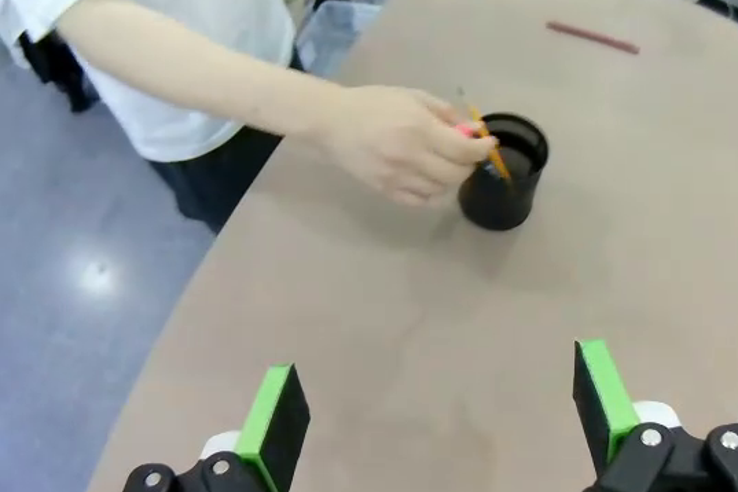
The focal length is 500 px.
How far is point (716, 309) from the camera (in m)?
0.49
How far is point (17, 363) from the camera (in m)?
1.37
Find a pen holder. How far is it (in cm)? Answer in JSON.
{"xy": [494, 202], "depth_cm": 48.3}
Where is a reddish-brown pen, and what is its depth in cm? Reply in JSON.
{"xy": [555, 26], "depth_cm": 67.6}
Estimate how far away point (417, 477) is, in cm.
42.0
